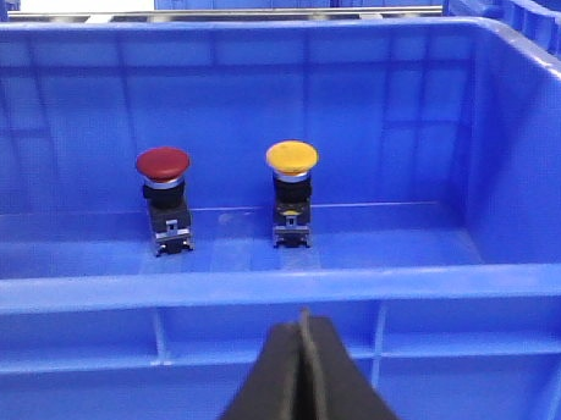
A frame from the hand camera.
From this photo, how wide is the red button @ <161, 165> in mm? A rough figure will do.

approximately 33 mm

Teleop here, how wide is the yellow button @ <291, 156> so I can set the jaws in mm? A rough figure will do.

approximately 34 mm

